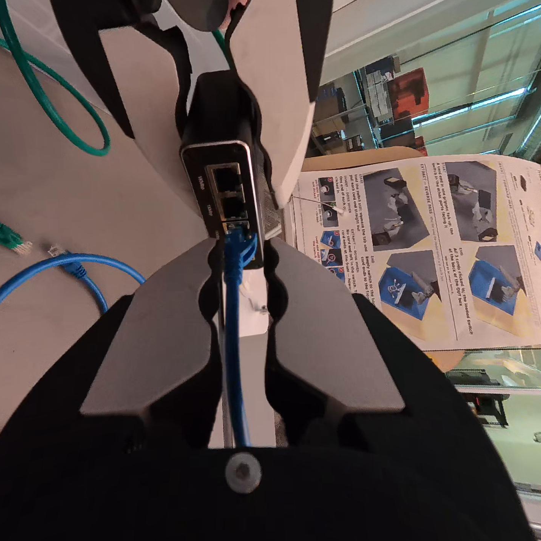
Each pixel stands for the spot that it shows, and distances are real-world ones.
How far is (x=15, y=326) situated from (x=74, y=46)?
0.236m

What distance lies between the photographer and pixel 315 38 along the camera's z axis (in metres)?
0.109

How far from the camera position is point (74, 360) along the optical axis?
0.235 ft

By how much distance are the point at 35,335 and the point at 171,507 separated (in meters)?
0.285

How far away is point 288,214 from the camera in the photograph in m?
0.469

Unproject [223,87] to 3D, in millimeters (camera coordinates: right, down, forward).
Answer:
(-22, -85, 136)

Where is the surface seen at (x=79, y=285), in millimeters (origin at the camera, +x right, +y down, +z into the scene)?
(-196, 13, 296)

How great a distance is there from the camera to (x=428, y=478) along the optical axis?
0.057m

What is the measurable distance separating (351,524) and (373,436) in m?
0.018

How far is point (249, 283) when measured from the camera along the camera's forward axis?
597 mm

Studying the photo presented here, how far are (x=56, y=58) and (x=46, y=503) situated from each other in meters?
0.375

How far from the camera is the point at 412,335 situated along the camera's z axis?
0.444 meters

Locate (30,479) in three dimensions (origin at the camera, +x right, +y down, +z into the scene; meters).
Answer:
(-0.042, 0.036, 0.051)

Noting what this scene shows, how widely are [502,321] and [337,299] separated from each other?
1.497 ft

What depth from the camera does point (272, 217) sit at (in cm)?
34.6

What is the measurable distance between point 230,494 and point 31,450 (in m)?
0.039

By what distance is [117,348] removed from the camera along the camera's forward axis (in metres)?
0.075

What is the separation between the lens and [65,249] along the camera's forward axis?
28.5 centimetres
